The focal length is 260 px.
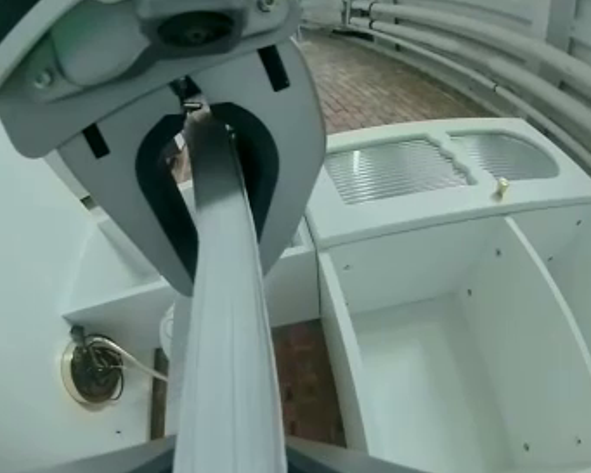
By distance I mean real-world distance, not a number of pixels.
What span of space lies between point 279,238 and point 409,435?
0.492 m

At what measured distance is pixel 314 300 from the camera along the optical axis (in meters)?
0.494

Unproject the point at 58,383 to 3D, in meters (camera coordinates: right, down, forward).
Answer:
(-0.423, 0.244, 0.299)

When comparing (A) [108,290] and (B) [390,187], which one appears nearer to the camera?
(B) [390,187]

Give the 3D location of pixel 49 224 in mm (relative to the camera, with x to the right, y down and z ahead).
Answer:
(-495, -58, 410)

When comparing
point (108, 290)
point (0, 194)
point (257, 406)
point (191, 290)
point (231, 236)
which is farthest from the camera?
point (108, 290)

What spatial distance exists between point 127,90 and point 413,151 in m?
0.552

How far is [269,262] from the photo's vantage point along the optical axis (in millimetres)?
131

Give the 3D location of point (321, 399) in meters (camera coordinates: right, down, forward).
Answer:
(0.068, 0.337, 0.492)

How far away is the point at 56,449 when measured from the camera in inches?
9.00

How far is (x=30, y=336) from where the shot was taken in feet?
0.931

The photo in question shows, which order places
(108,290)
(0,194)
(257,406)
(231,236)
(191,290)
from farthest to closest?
(108,290) → (0,194) → (191,290) → (231,236) → (257,406)

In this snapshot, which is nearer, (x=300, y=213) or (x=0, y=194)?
(x=300, y=213)

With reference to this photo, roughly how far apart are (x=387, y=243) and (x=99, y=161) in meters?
0.390

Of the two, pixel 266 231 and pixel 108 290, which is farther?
pixel 108 290

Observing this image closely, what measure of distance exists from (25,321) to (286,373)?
0.543 meters

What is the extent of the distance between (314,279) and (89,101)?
0.406 meters

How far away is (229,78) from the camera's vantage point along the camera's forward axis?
0.275ft

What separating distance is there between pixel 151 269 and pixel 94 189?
700 mm

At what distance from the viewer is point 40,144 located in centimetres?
6.8

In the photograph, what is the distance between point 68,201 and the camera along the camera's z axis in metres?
0.486

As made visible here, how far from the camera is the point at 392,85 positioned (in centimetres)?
166.8

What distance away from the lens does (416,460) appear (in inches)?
14.03
